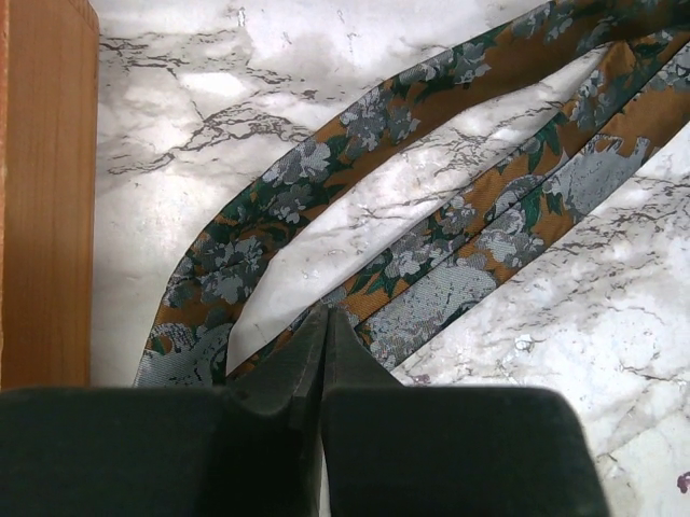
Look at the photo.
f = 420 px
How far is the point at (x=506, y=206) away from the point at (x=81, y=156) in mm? roughly 146 mm
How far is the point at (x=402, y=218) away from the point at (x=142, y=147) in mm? roughly 93 mm
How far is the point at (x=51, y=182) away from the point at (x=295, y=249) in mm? roughly 74 mm
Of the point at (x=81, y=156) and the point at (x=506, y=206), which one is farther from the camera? the point at (x=506, y=206)
